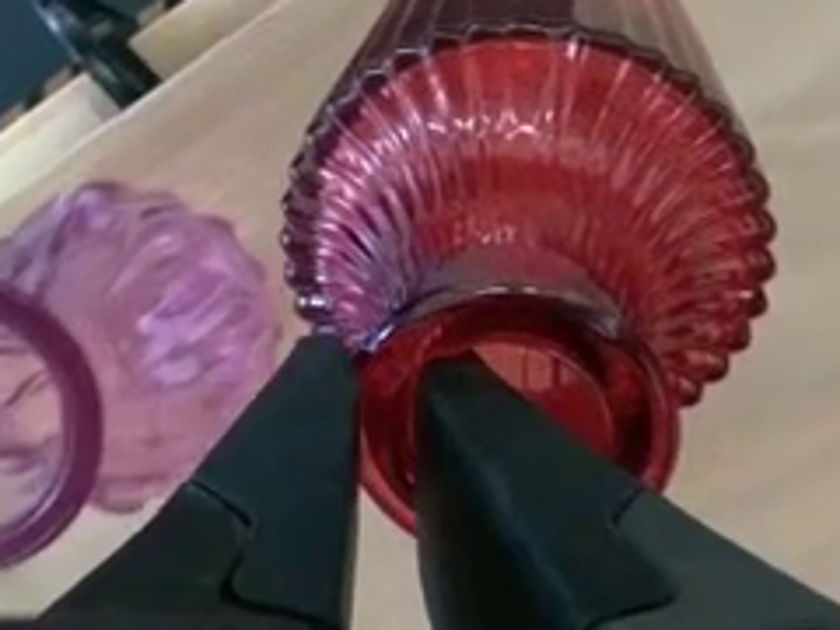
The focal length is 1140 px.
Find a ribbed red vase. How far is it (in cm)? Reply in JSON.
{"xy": [530, 225], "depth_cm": 11.2}
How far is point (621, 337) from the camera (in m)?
0.100
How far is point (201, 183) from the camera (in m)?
0.249
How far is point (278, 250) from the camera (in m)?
0.246
